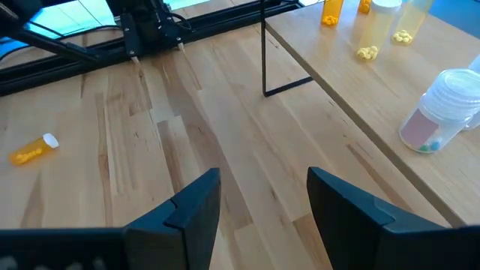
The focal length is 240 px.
If columns are counted from the image's right edge, is the white-capped yellow bottle located at (379, 22)'s column number minus the orange bottle located at (43, 145)'s negative or positive? Answer: negative
If the camera were centred on the orange bottle located at (43, 145) and should pan to centre the white-capped yellow bottle located at (379, 22), which pan direction would be an error, left or right? Answer: left
